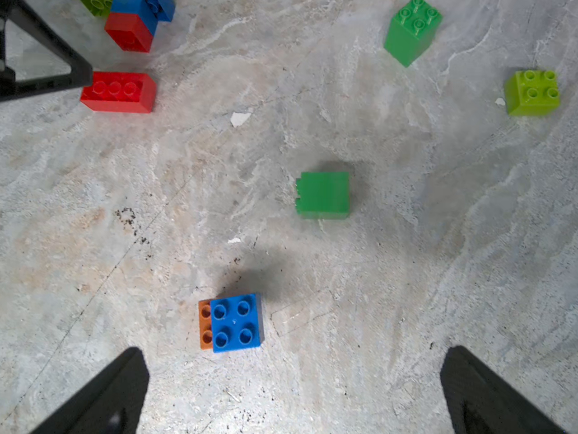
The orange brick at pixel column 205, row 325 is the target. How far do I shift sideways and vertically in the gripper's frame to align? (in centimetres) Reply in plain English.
Go 6.1 centimeters left and 9.4 centimeters down.
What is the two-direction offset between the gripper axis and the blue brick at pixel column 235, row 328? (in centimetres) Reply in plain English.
Go 3.6 centimeters left and 8.1 centimeters down.
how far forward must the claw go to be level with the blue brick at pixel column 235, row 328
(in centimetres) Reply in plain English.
Around 8.2 centimeters forward.
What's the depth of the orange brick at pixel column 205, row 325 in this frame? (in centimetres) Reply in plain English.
Approximately 22.3 centimeters.
